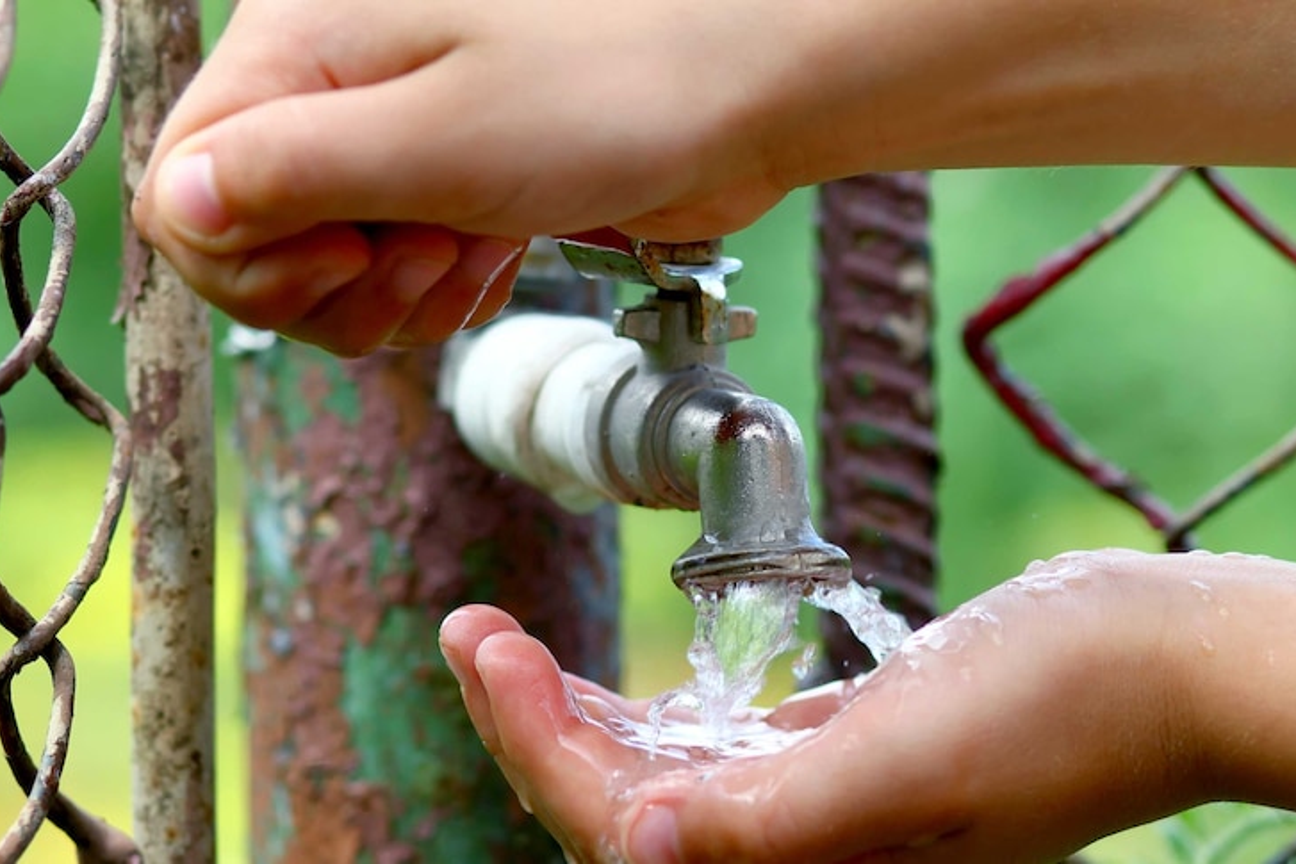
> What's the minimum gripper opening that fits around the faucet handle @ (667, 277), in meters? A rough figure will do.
Close to 0.02 m.
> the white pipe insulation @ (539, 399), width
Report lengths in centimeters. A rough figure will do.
Looks like 4 cm.
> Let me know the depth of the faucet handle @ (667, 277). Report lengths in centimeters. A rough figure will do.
Maybe 49 cm.
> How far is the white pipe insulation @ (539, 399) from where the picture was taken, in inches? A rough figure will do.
It's roughly 22 in from the lens.
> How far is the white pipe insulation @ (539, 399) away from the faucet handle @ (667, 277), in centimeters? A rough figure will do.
I'd say 7 cm.
